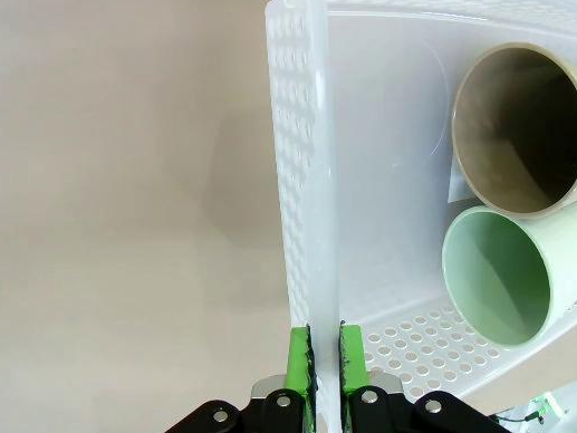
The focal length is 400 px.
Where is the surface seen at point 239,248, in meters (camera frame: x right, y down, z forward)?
(-0.032, 0.020, 0.259)

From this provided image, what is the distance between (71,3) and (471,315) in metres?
0.291

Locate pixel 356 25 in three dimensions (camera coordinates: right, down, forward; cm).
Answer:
(3.1, -9.2, 17.7)

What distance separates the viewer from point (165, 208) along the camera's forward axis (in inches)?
9.44

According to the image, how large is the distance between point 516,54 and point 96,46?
222 mm

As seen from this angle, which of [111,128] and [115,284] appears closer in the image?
[111,128]

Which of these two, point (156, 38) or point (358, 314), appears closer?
point (156, 38)

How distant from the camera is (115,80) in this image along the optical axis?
20.4 centimetres

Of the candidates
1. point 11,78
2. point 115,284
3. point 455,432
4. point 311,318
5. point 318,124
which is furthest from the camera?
point 115,284

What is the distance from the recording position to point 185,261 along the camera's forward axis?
0.842 ft

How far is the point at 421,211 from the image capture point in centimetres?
23.2

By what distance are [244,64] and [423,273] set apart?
16.9 cm

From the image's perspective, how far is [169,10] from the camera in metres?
0.193

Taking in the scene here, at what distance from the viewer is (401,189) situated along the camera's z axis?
221 millimetres

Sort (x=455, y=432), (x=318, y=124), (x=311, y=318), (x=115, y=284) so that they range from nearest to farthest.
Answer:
(x=455, y=432)
(x=318, y=124)
(x=311, y=318)
(x=115, y=284)

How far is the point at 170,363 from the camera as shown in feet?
0.953

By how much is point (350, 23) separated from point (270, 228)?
0.133 meters

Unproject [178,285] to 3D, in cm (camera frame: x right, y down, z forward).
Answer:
(-7.5, 4.6, 26.3)

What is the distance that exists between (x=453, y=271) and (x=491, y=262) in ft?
0.090

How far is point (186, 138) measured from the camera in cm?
22.5

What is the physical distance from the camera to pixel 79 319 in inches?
10.32

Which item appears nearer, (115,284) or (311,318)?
(311,318)

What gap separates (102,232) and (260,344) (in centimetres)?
14.2
